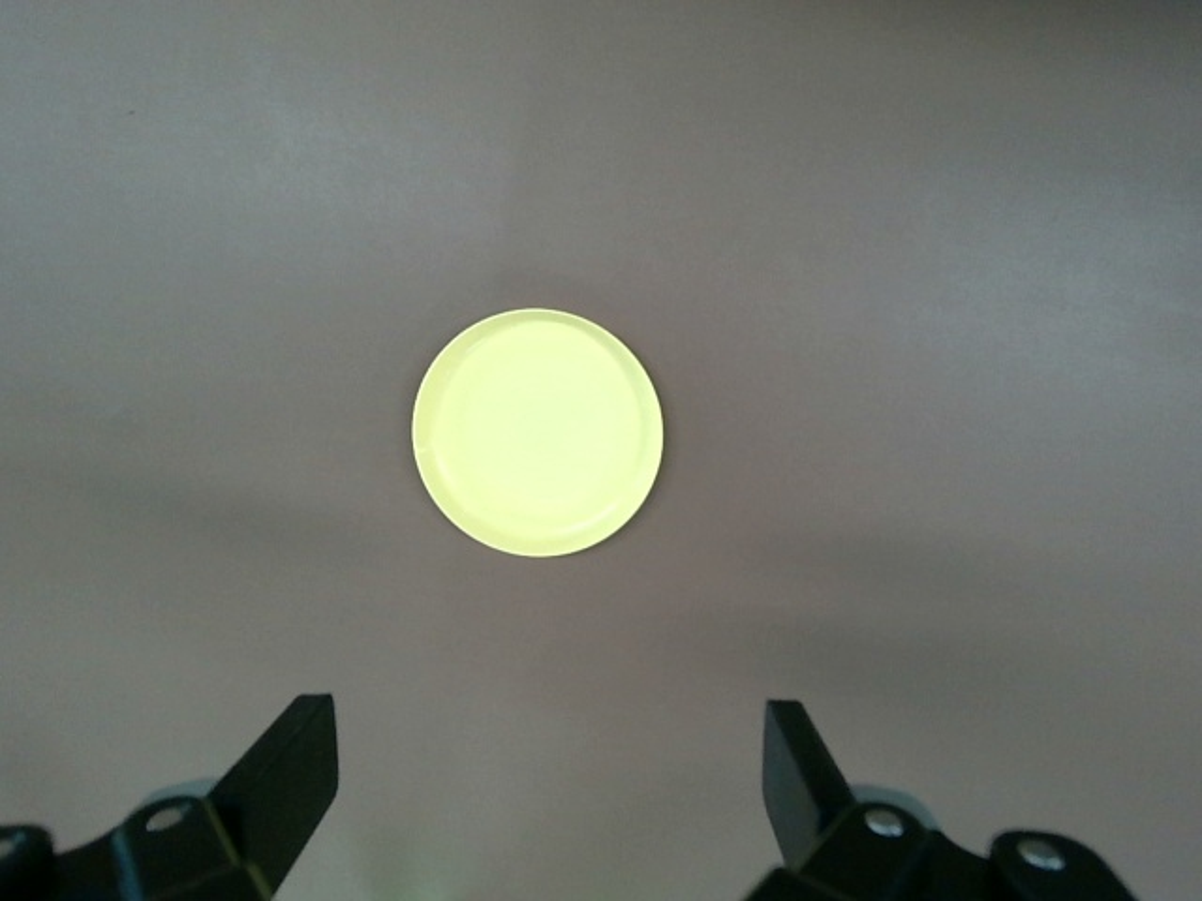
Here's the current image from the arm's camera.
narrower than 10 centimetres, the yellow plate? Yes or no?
no

